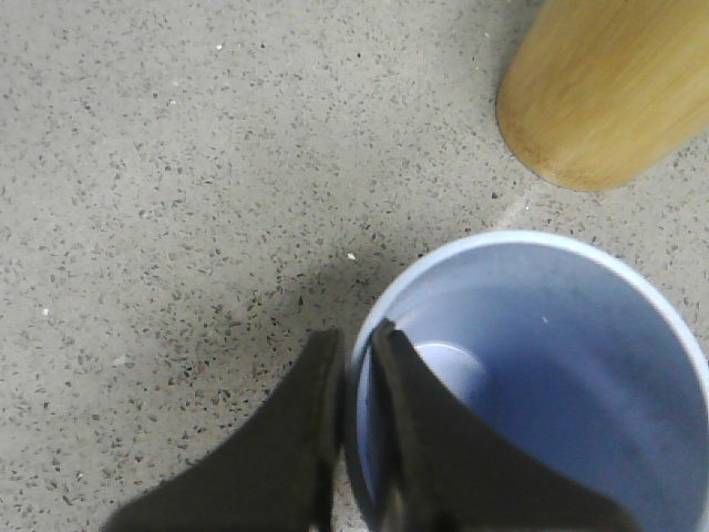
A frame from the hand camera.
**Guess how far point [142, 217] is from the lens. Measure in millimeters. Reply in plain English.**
The depth of point [142, 217] is 233 mm.

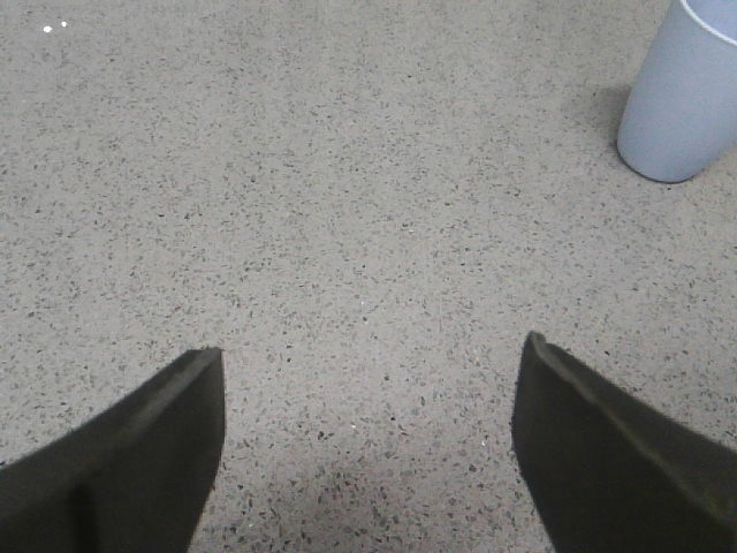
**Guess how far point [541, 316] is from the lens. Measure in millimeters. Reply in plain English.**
The depth of point [541, 316] is 301 mm.

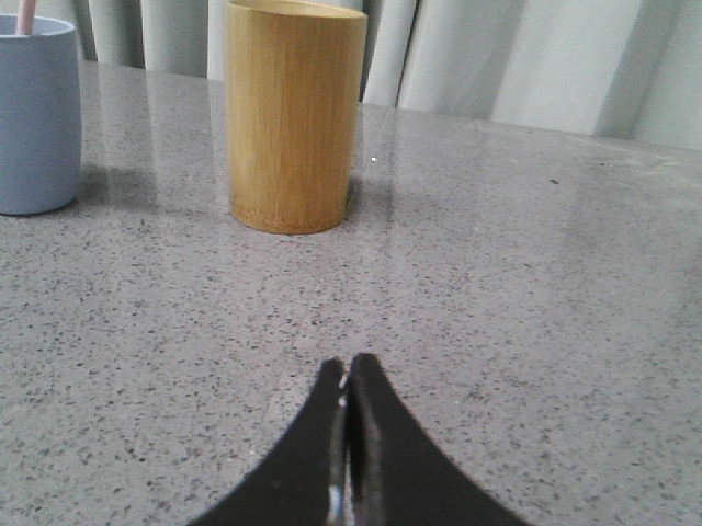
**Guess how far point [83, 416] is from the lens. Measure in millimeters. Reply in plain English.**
The depth of point [83, 416] is 198 mm.

